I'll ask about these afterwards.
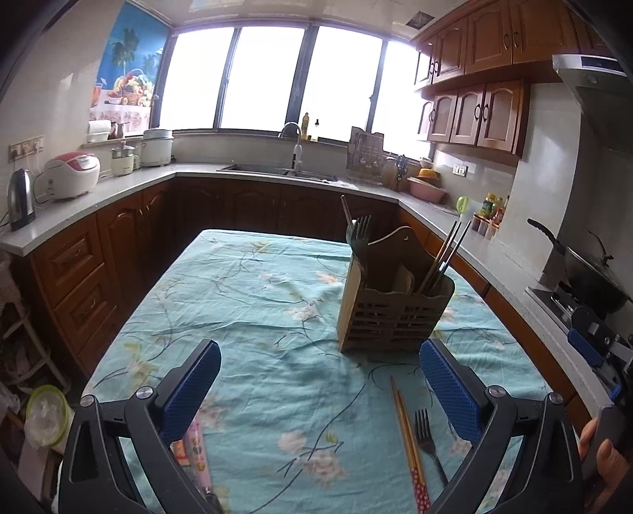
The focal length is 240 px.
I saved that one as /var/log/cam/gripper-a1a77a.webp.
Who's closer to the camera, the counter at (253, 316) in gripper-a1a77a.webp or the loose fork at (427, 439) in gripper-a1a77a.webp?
the loose fork
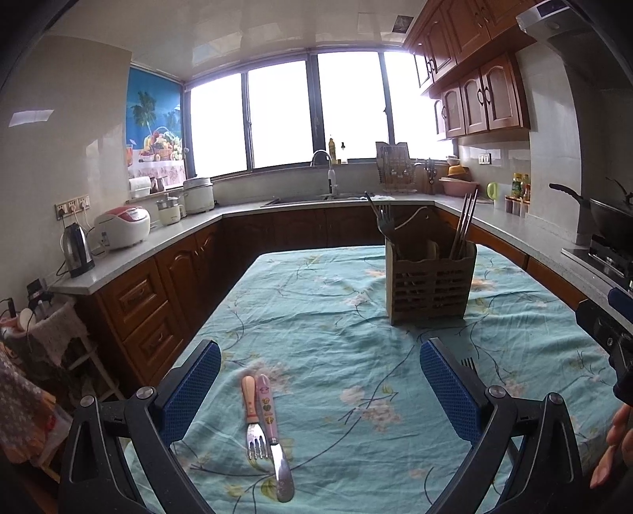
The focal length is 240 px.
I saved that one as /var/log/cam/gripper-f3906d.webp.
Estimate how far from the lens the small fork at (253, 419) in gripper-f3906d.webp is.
21.6 cm
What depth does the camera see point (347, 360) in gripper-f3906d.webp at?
29.5 cm
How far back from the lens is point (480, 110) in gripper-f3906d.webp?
100.7 cm
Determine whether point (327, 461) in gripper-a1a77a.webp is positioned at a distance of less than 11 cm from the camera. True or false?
false
